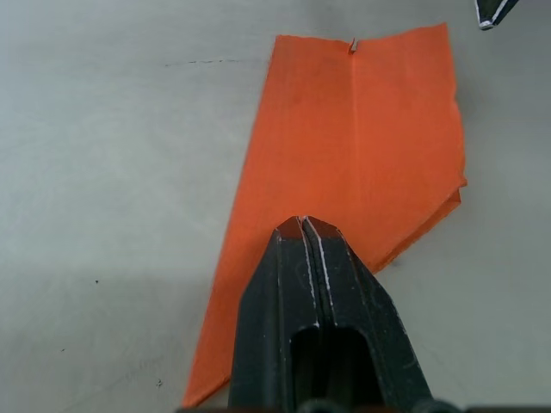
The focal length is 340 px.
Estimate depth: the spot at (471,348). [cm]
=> Approximately 8.5 cm.
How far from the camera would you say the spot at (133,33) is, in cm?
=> Close to 14.9 cm.
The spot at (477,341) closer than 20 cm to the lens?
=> yes
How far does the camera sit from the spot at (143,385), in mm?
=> The camera is 80 mm from the spot at (143,385).
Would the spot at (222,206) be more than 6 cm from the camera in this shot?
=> yes
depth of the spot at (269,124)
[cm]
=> That's 12.5 cm.
